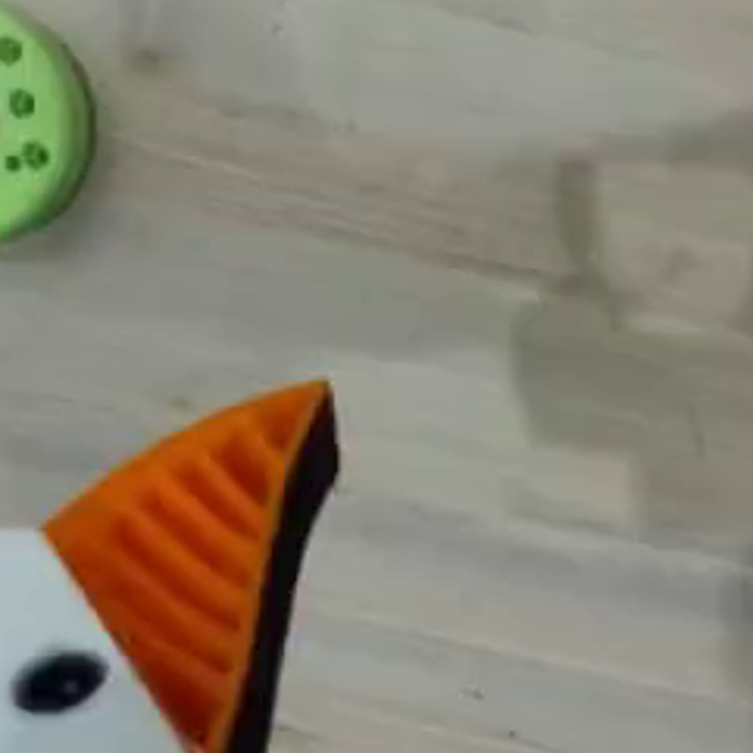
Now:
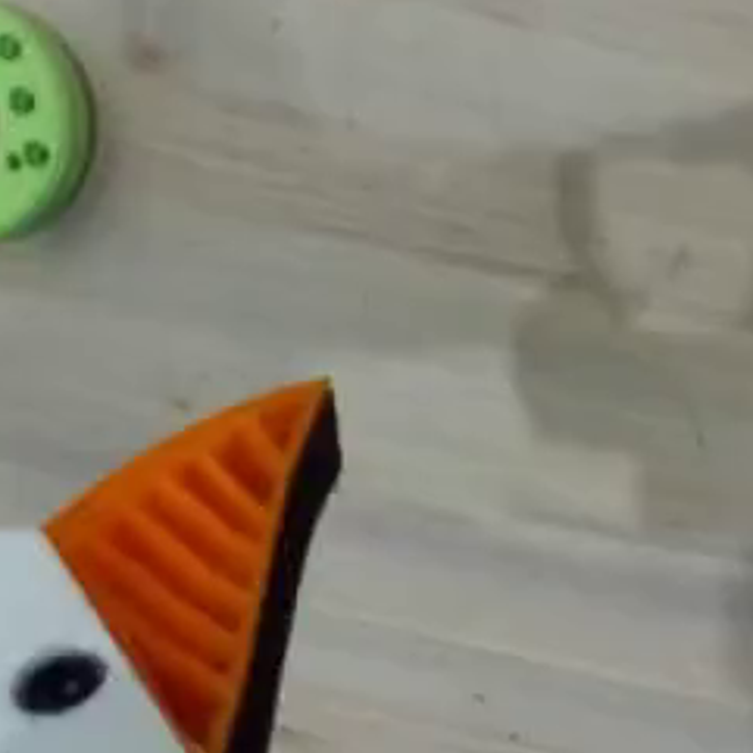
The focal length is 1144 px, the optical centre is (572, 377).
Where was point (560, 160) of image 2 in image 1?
[560, 164]
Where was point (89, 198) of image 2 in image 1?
[87, 199]
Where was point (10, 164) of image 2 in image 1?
[9, 165]
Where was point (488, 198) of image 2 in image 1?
[488, 200]
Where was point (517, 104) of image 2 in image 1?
[516, 107]
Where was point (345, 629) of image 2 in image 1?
[344, 630]
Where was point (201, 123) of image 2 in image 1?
[201, 124]
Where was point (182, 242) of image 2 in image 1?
[182, 243]
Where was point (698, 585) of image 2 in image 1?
[696, 587]
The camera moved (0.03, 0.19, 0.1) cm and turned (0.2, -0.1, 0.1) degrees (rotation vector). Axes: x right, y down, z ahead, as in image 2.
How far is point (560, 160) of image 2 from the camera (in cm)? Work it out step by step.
Match in image 1: (560, 164)
Lens distortion: small
Without the rotation = (560, 164) rotated by (-0.2, 0.1, -0.1) degrees = (562, 168)
Disparity in y = 168 − 160 = 8 px, too small to triangulate
Depth ≈ 43.0 cm
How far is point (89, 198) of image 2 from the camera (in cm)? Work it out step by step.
Match in image 1: (87, 199)
Lens distortion: small
Without the rotation = (87, 199) rotated by (-0.2, 0.1, -0.1) degrees = (89, 204)
Disparity in y = 204 − 198 = 6 px, too small to triangulate
Depth ≈ 44.3 cm
